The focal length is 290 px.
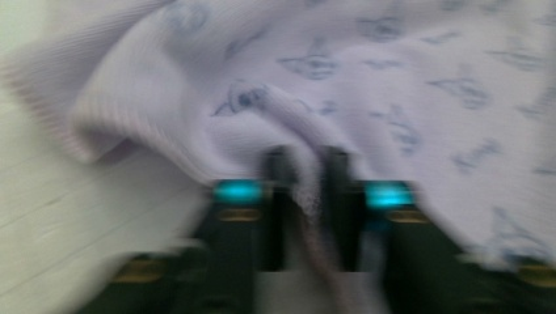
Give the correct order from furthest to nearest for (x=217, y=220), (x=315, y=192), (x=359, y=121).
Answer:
(x=359, y=121) > (x=315, y=192) > (x=217, y=220)

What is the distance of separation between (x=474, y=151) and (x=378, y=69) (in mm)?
55

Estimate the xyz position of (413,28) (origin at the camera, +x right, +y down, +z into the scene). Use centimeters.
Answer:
(7.7, -7.3, 16.0)

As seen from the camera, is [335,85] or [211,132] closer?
[211,132]

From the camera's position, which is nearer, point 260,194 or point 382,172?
point 260,194

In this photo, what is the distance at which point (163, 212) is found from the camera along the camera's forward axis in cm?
10.6

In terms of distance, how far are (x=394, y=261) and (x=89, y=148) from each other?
0.346 feet

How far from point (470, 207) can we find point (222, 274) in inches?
3.45

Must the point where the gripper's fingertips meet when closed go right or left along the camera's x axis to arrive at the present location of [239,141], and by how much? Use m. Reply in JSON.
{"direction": "left", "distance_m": 0.023}

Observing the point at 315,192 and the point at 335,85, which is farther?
the point at 335,85

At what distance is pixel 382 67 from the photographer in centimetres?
13.7

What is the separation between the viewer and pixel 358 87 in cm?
12.6

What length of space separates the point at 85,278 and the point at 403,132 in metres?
0.124

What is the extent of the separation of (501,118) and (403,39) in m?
0.065

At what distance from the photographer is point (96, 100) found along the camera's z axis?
8.4 cm

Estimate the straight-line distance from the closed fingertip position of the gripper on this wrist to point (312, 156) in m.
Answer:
0.018

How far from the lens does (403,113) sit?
0.385 ft

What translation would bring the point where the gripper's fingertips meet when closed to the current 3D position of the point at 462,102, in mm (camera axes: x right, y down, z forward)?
(71, -31, 11)

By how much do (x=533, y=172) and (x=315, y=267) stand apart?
3.41 inches

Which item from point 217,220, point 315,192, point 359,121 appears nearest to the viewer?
point 217,220

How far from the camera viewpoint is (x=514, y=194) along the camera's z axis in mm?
98

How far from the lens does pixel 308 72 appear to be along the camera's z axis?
0.425 feet

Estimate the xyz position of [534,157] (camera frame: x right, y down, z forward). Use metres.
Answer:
(0.095, 0.000, 0.105)

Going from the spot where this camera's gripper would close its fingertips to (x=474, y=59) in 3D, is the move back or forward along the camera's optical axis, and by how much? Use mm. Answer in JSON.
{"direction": "forward", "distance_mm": 32}

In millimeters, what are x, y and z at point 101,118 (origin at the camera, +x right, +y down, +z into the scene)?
(-52, -11, 84)

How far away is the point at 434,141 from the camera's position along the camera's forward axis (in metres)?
0.109

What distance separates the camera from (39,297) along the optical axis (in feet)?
0.294
